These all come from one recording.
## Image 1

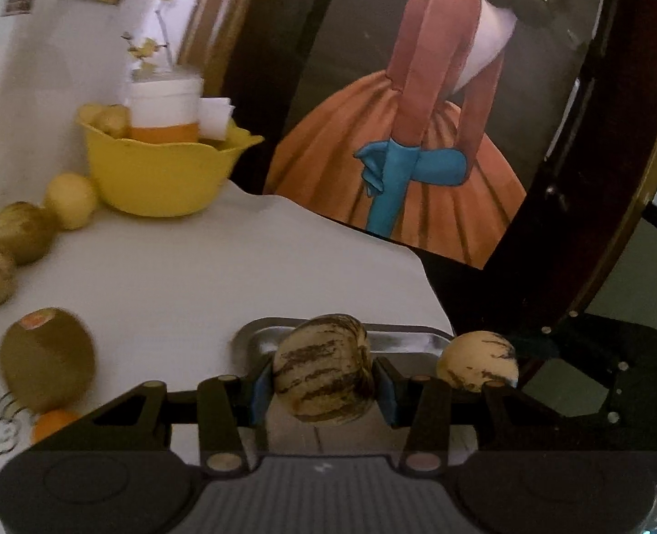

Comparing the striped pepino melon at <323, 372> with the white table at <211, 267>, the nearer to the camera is the striped pepino melon.
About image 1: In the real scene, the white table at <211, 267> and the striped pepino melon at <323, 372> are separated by 0.211 m, point to point.
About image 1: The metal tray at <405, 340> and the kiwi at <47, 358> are 0.268 m apart.
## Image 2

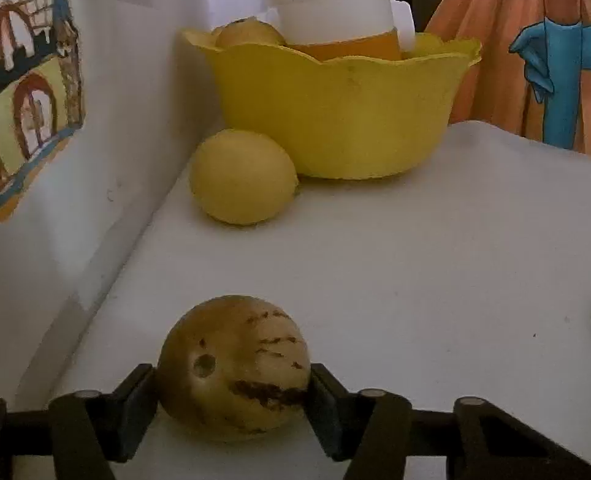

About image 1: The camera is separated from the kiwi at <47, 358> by 0.118 m.
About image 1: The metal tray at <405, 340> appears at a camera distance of 0.288 m.
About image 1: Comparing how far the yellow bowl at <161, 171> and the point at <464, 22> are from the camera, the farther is the point at <464, 22>.
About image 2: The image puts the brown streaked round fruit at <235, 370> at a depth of 0.128 m.
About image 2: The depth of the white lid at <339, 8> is 0.261 m.
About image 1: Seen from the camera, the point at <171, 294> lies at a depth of 0.253 m.
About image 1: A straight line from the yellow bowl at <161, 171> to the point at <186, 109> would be 0.077 m long.
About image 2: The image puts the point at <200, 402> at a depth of 0.127 m.
